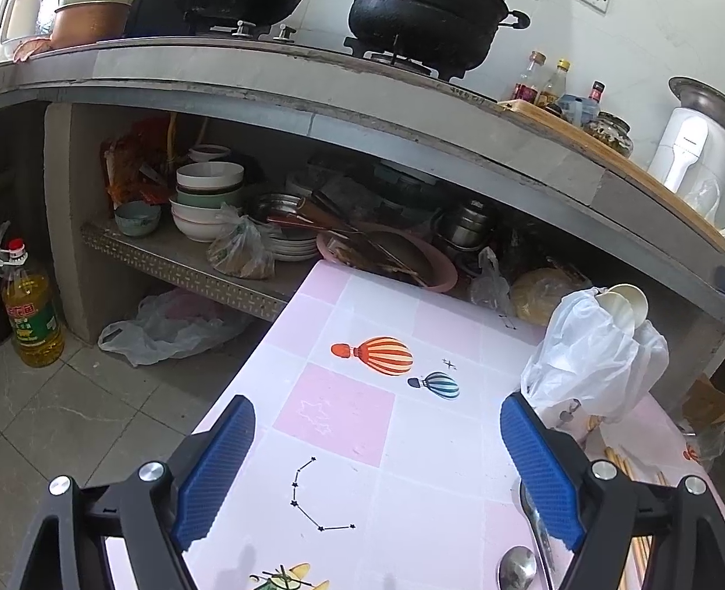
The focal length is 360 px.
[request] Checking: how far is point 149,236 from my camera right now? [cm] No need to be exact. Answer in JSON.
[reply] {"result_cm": 67}
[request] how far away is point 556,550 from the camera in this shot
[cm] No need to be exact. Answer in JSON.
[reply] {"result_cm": 23}
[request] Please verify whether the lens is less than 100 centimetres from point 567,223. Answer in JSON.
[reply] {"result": true}
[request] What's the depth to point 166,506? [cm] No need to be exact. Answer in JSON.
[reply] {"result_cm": 6}
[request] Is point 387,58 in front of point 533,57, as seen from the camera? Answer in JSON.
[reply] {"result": true}
